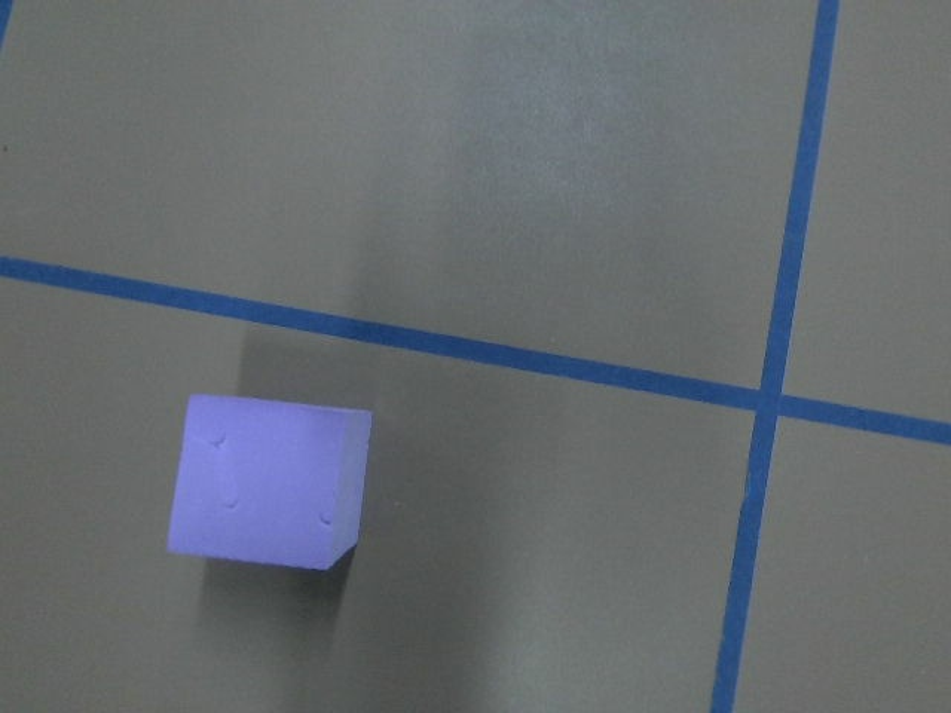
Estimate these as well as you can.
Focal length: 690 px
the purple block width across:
76 millimeters
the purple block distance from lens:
254 millimeters
